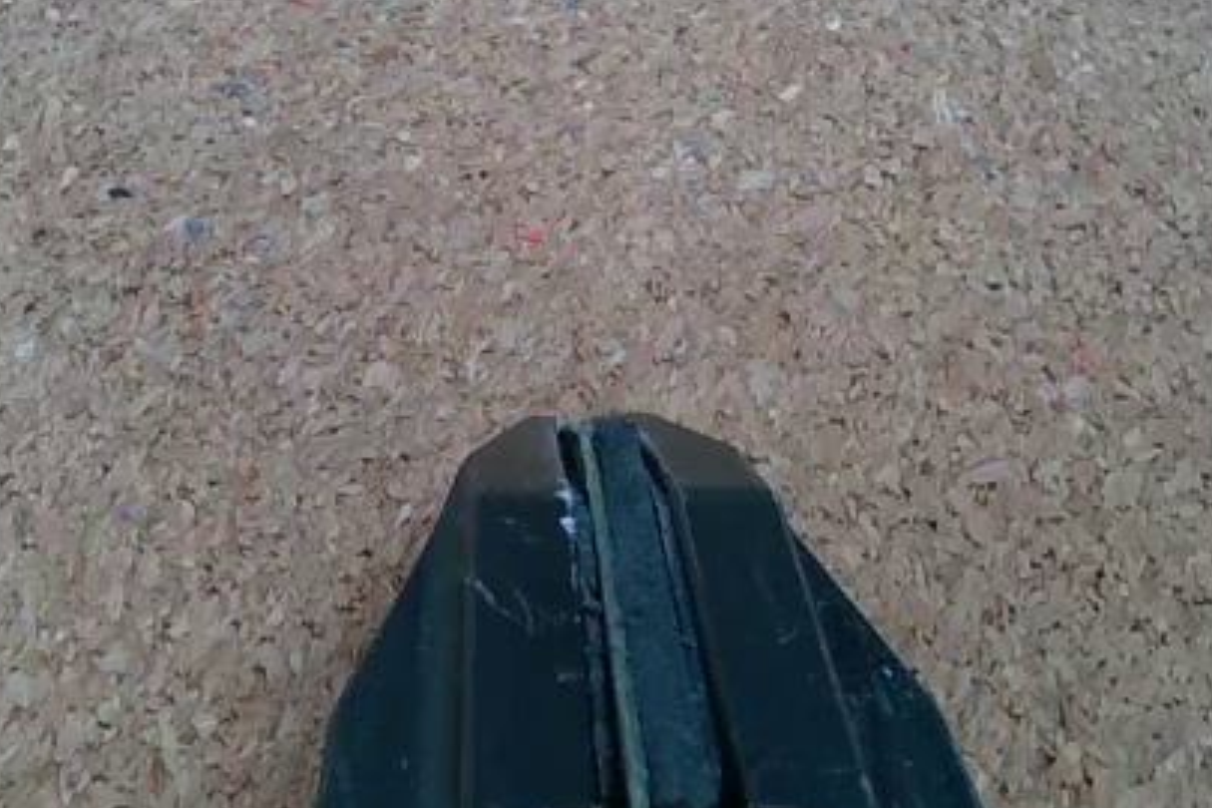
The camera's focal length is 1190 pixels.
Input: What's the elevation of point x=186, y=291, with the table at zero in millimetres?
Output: Its height is 0 mm.
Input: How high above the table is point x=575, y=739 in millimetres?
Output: It's 34 mm up.
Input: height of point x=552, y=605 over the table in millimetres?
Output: It's 30 mm up.
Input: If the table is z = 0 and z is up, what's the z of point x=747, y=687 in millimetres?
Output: Its height is 34 mm.
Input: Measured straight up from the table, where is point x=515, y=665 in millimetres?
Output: It's 32 mm up.
